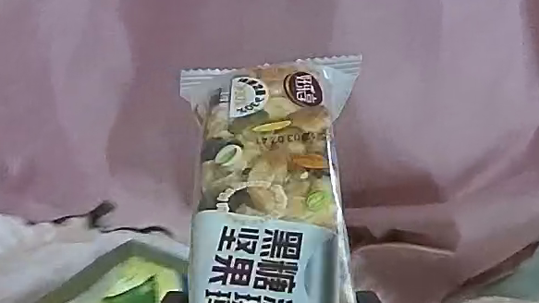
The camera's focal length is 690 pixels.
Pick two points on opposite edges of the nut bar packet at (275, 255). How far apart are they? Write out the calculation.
Physical size: about 3.2 cm
Edges: (191, 257), (348, 255)
Size in the image = sqrt((348 - 191)^2 + (257 - 255)^2) = 157 px
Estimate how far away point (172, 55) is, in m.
0.69
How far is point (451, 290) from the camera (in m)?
0.69
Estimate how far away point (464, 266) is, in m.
0.65
